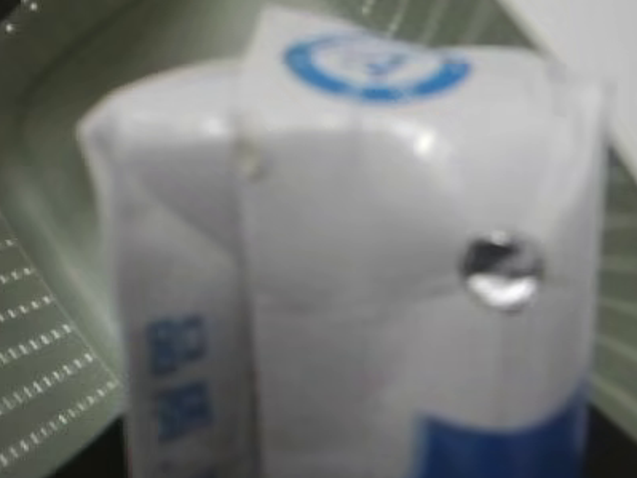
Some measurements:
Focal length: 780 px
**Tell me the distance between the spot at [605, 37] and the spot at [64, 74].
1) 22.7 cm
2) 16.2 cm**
1) 22.7 cm

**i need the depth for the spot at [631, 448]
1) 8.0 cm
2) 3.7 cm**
1) 8.0 cm

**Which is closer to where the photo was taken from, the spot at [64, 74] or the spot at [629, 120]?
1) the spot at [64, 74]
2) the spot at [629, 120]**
1) the spot at [64, 74]

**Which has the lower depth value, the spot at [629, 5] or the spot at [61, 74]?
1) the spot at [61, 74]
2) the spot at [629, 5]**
1) the spot at [61, 74]

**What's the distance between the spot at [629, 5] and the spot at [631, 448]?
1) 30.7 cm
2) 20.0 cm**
1) 30.7 cm

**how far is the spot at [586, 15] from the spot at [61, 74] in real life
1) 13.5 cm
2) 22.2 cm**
2) 22.2 cm

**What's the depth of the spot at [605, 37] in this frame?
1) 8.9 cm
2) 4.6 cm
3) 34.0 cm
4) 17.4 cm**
3) 34.0 cm

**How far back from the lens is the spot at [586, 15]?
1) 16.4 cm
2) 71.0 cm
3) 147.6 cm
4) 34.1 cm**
4) 34.1 cm

